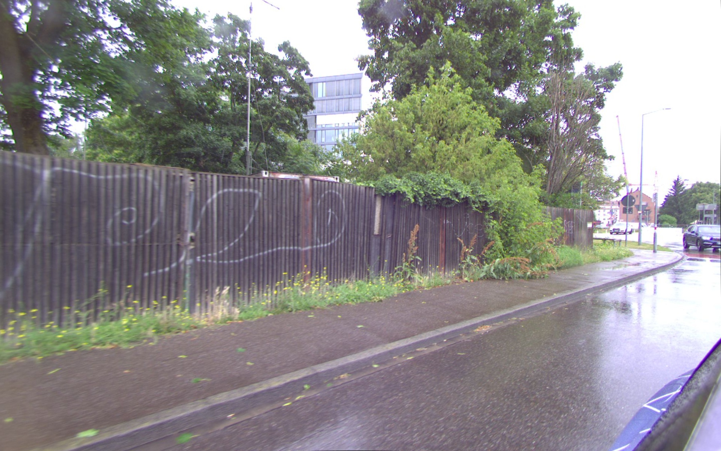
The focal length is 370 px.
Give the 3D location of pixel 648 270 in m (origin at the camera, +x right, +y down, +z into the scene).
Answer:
(9.28, 1.51, 11.81)

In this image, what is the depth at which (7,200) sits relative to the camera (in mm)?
3890

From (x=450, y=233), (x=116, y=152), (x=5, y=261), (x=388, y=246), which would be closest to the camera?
(x=5, y=261)

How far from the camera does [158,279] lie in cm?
481

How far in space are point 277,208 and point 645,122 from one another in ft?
105

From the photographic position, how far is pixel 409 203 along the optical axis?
26.7 feet

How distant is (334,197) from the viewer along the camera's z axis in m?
6.77

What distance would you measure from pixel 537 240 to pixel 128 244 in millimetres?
9938

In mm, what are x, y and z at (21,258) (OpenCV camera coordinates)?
(-3550, 381, 3956)

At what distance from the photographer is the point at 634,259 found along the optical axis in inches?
616

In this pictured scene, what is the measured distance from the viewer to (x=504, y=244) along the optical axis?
1102cm

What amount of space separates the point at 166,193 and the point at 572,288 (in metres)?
8.11

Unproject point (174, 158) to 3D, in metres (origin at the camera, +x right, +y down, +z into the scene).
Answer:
(-10.45, -3.48, 21.43)

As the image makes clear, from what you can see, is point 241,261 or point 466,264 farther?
point 466,264

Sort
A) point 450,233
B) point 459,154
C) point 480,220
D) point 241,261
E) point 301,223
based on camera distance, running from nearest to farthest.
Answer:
1. point 241,261
2. point 301,223
3. point 450,233
4. point 480,220
5. point 459,154

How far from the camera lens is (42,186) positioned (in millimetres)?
4048

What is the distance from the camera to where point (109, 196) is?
14.5ft

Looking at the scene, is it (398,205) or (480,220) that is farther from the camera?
(480,220)

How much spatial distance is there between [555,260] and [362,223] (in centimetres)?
677

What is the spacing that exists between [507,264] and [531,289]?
1.32m

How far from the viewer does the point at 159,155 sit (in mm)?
24448

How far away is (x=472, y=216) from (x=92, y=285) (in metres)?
8.38

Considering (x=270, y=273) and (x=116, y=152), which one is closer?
(x=270, y=273)
